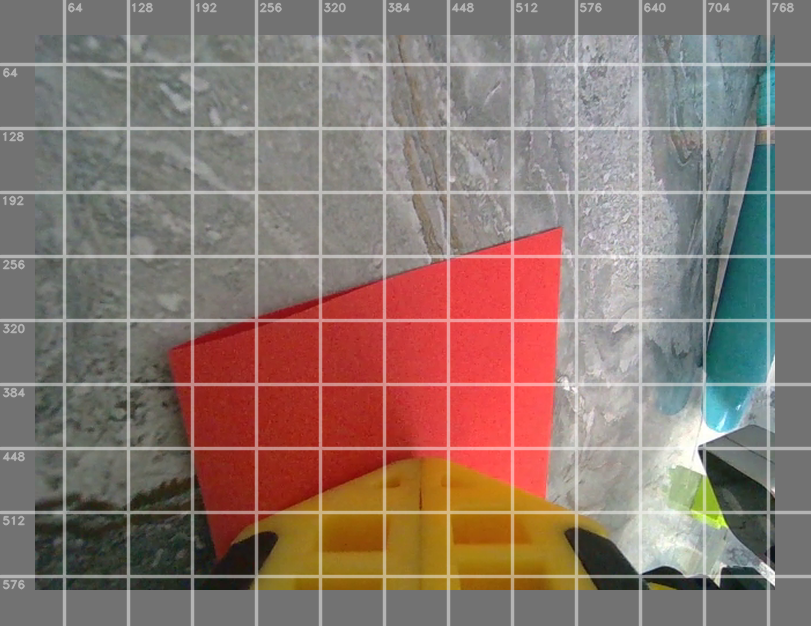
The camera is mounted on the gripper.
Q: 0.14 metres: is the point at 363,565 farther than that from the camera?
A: no
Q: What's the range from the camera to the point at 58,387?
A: 0.048 metres
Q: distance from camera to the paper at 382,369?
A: 0.082 metres
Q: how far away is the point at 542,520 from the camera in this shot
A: 0.066 metres
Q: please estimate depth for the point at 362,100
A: 0.068 metres
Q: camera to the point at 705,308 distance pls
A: 0.255 metres
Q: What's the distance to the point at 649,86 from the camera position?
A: 0.141 metres
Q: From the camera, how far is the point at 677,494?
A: 0.310 metres
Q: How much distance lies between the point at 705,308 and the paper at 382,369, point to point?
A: 0.245 metres
